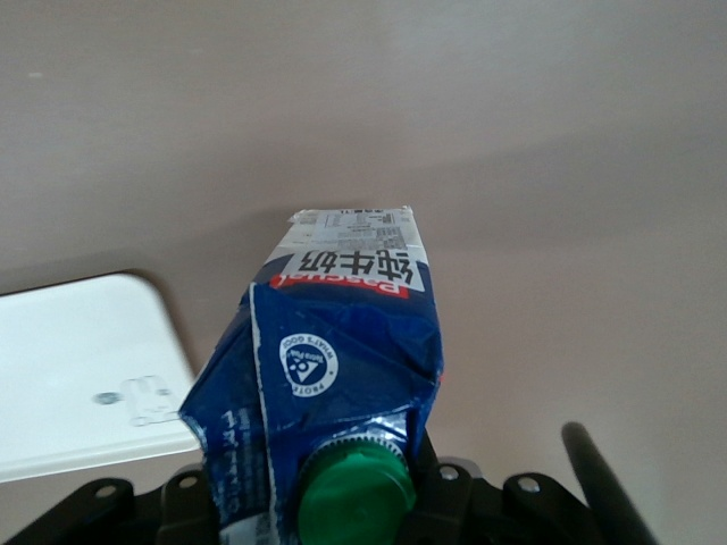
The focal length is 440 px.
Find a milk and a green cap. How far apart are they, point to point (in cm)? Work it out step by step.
Milk: pixel (341, 340), depth ≈ 12.2 cm
Green cap: pixel (362, 494), depth ≈ 10.6 cm
Difference in the image plane ≈ 3.6 cm
Depth difference = 12.2 − 10.6 = 1.6 cm
Total distance = √(difference in the image plane² + depth difference²) = √(3.6² + 1.6²) = 3.9 cm
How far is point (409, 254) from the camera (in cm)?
18.9
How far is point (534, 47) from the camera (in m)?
0.350
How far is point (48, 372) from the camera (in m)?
0.459
